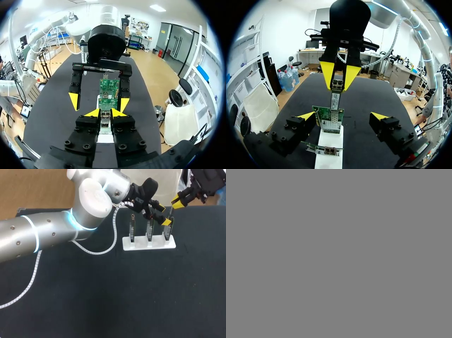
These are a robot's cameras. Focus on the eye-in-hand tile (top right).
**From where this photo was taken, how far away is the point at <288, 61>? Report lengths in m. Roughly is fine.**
Close to 1.8m.

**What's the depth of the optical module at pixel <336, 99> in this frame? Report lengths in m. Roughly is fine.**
Maybe 0.1m.

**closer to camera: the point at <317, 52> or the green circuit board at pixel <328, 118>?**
Closer: the green circuit board at pixel <328, 118>

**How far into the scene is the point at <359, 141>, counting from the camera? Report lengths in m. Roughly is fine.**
I'd estimate 0.2m.

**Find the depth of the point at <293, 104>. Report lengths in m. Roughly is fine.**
Maybe 0.3m.

